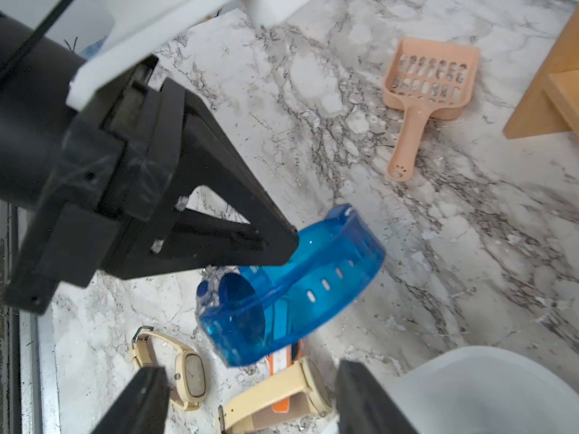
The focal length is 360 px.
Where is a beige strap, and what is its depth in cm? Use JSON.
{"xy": [246, 414], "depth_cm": 23.8}
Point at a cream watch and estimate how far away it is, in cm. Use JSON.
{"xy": [187, 396], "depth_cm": 25.2}
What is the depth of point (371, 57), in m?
0.450
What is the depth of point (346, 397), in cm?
8.6
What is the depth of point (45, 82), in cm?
10.5
